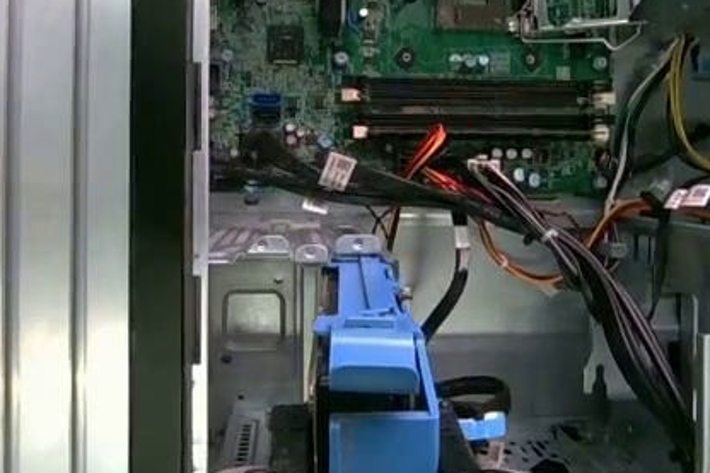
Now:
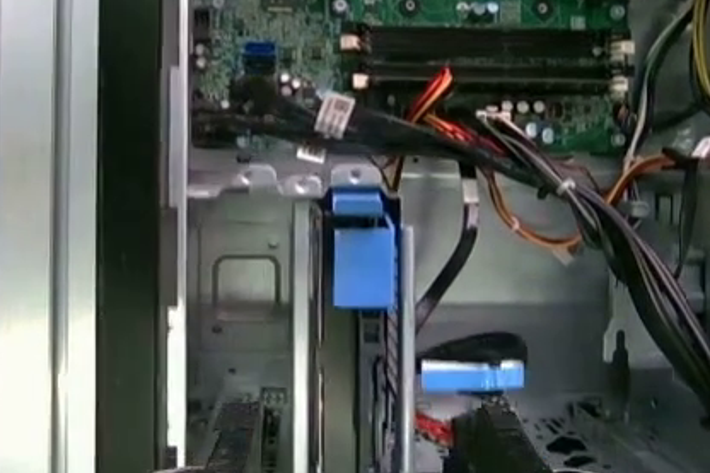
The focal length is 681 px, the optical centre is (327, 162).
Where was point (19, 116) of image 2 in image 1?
[40, 161]
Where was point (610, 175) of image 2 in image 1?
[592, 214]
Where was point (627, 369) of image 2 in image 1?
[606, 399]
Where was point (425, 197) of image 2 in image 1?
[420, 235]
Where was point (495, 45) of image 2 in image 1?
[486, 95]
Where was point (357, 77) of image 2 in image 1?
[357, 129]
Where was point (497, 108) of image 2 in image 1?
[487, 156]
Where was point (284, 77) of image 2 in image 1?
[289, 126]
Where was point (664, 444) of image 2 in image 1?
[639, 467]
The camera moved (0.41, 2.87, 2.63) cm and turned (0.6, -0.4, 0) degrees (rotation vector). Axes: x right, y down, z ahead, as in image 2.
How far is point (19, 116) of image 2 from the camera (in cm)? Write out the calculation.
Match in image 1: (40, 161)
Lens distortion: small
Corrected for the turn = (40, 161) rotated by (-0.6, 0.4, 0) degrees = (46, 168)
Parallax in y = 168 - 116 = 52 px
Pixels from centre = 168 - 162 = 6 px
Depth = (focal length · move down - pixels from centre · move ahead) / parallax = (681 · 2.87 - 6 · 2.63) / 52 = (1954.47 - 15.78) / 52 = 1938.69 / 52 = 37.3 cm
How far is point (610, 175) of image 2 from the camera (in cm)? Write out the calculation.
Match in image 1: (592, 214)
Lens distortion: small
Corrected for the turn = (592, 214) rotated by (-0.6, 0.4, 0) degrees = (598, 221)
Parallax in y = 221 - 175 = 46 px
Pixels from centre = 221 - 162 = 59 px
Depth = (focal length · move down - pixels from centre · move ahead) / parallax = (681 · 2.87 - 59 · 2.63) / 46 = (1954.47 - 155.17) / 46 = 1799.3 / 46 = 39.1 cm
